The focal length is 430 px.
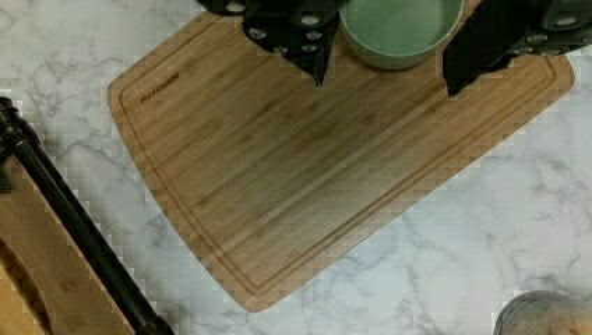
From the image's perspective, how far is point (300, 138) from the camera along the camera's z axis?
44.7 centimetres

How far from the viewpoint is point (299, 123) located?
0.448 meters

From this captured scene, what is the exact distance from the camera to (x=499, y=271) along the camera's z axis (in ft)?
1.406

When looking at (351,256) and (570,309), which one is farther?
(351,256)

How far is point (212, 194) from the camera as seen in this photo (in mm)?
446

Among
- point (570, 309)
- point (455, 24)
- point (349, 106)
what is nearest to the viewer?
point (570, 309)

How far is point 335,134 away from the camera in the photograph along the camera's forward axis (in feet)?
1.458

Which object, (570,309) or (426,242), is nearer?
(570,309)

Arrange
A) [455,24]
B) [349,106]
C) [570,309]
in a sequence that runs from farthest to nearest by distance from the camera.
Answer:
[349,106]
[455,24]
[570,309]

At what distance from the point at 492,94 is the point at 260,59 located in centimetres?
24.1

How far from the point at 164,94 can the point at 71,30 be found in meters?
0.139

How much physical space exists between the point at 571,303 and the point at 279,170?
0.944ft

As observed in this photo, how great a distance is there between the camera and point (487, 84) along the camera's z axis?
43.8cm

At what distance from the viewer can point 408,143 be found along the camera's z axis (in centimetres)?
43.9

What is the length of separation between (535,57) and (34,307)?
0.508 m

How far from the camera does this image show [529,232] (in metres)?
0.430

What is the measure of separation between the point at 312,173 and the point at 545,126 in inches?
9.47

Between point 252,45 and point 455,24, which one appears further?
point 252,45

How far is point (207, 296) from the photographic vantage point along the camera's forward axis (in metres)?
0.451

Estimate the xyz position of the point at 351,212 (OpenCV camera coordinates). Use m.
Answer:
(0.049, 0.050, 0.434)

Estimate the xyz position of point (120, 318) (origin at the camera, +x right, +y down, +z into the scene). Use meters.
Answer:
(-0.179, 0.154, 0.427)

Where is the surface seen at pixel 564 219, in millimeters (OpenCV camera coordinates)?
(260, 56, 428)

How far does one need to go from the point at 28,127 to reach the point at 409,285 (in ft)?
1.308
